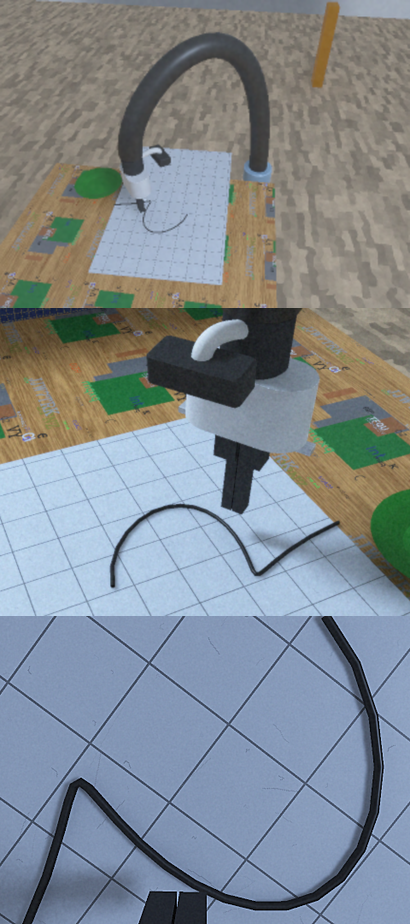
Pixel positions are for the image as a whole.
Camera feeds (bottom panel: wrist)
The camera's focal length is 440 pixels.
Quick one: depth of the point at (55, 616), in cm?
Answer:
around 17.5 cm
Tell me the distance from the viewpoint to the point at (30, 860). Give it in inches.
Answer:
around 7.2 in
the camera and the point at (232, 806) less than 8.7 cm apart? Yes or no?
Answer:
no
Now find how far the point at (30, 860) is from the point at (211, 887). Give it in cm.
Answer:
around 7.8 cm
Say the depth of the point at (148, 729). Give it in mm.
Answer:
around 181 mm
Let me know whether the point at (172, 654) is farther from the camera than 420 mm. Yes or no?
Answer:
no
